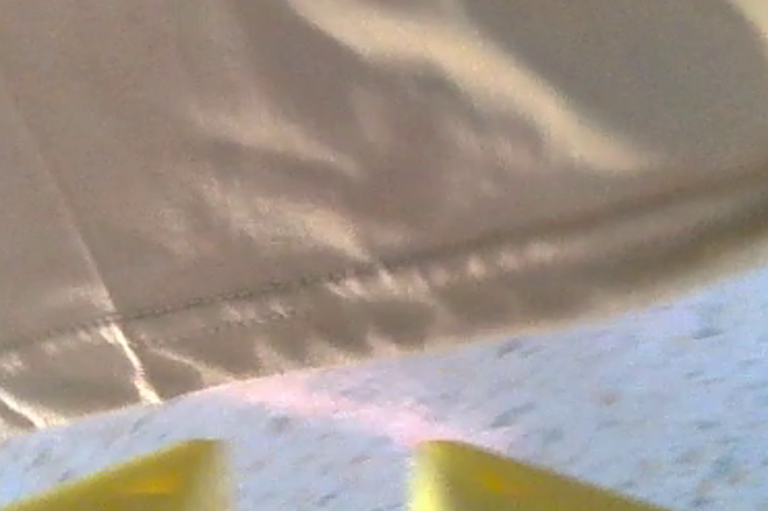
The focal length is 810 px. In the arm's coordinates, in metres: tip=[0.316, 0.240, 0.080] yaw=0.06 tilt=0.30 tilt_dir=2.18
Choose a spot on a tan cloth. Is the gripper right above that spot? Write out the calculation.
Tan cloth: pixel (131, 36)
Where the gripper would land: (372, 283)
Offset right in the picture ≈ -0.047 m
Offset up in the picture ≈ 0.049 m
Picture right, in the arm's axes = (cos(yaw), sin(yaw)) = (cos(0.06), sin(0.06)) = (0.998, 0.060)
Picture up, in the arm's axes = (-sin(yaw), cos(yaw)) = (-0.060, 0.998)
Move = offset right × picture right + offset up × picture up = -0.047 × (0.998, 0.060) + 0.049 × (-0.060, 0.998) = (-0.050, 0.046) m
Goal = tip + move = (0.316, 0.240) + (-0.050, 0.046) = (0.266, 0.286) m
Length of the move = √((-0.050)² + 0.046²) = 0.068 m
Lined up (within 0.02 m)? 0.068 ≥ 0.02, so no
